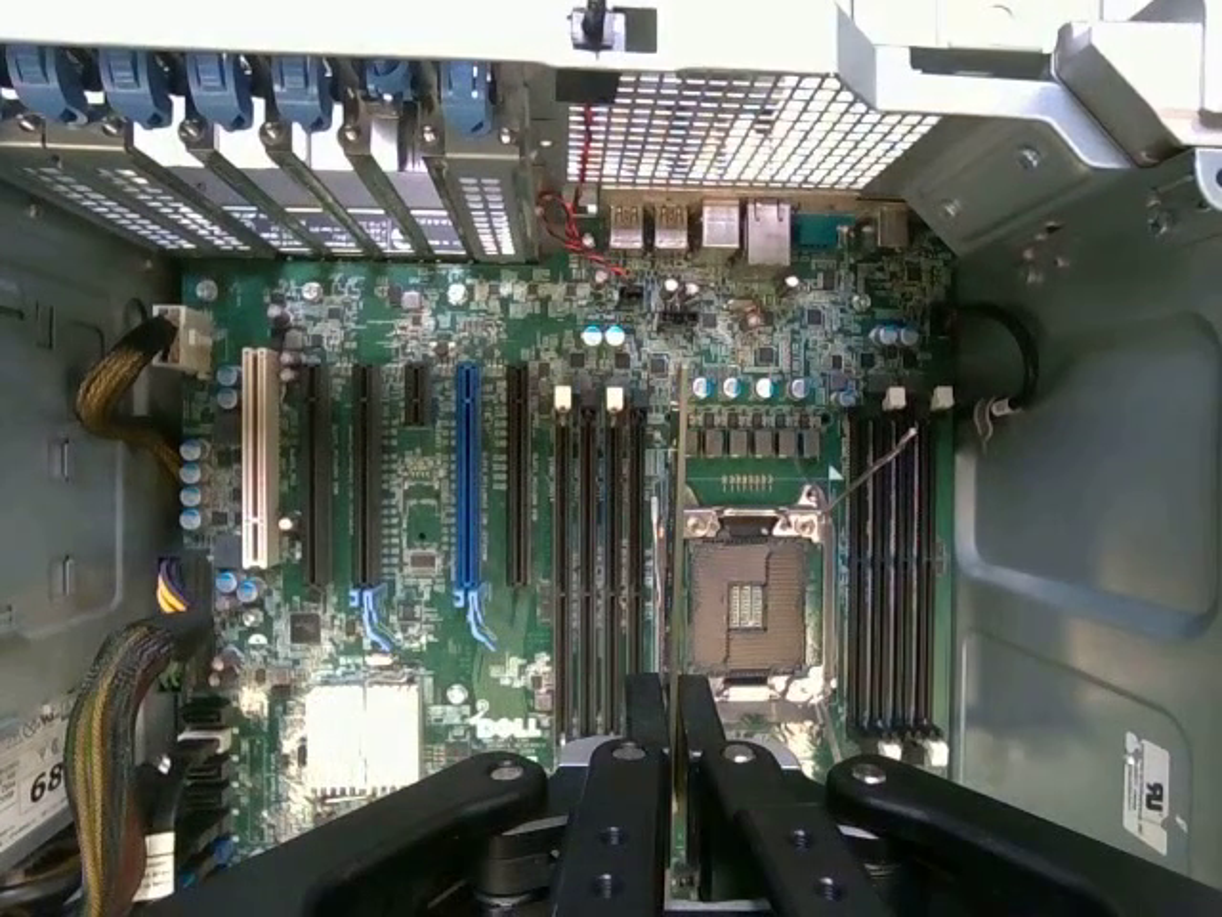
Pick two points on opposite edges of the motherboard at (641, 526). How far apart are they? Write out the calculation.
Real size ≈ 30.7 cm
Opposite edges: (208, 559), (949, 503)
Apparent size = √((949 - 208)² + (559 - 503)²) = 743 px
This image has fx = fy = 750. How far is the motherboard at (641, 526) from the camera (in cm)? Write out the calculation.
Depth = focal length × real size / apparent size = 750 × 30.7 / 743 = 31.0 cm
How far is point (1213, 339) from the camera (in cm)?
18.9
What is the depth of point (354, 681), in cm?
30.7
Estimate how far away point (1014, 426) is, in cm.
28.7
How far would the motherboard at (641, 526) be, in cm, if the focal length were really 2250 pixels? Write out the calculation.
Depth = focal length × real size / apparent size = 2250 × 30.7 / 743 = 93.0 cm
